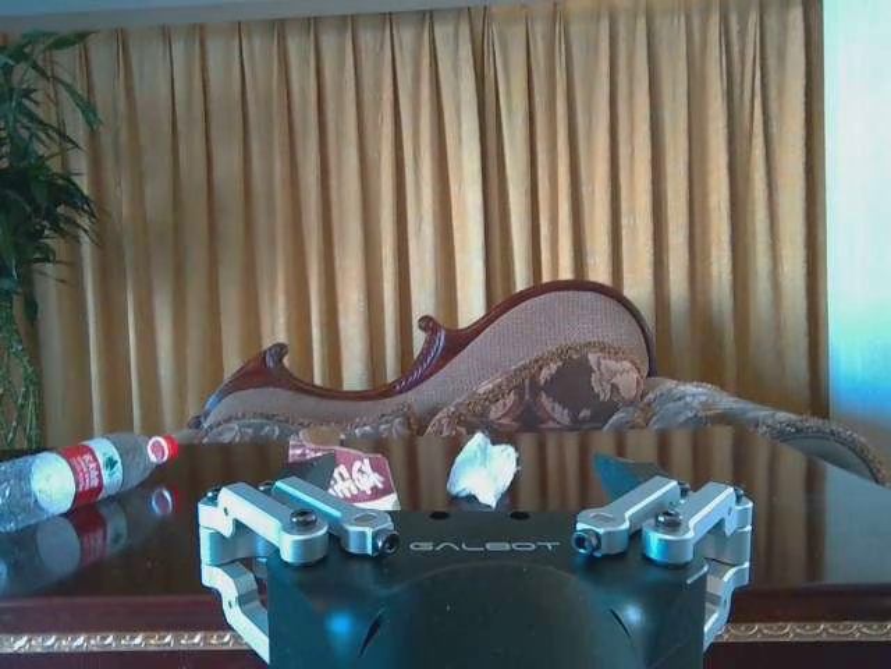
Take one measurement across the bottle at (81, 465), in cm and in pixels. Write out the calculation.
Actual span ≈ 6.2 cm
Edge pixels: (76, 444), (92, 501)
Apparent span = √((92 - 76)² + (501 - 444)²) = 59 px
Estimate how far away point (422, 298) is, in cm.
250.5
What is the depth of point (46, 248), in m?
2.05
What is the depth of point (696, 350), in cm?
251.2
